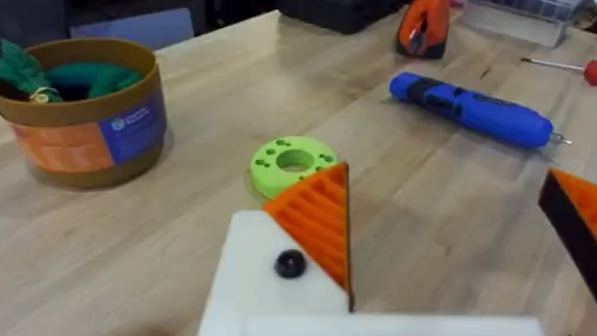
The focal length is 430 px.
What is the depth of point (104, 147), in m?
0.377
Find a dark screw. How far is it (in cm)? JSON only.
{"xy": [292, 261], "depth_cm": 13.0}
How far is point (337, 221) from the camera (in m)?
0.161
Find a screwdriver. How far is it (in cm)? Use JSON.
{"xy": [493, 116], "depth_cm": 49.9}
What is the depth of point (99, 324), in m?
0.300
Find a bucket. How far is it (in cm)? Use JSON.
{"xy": [88, 140], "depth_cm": 36.5}
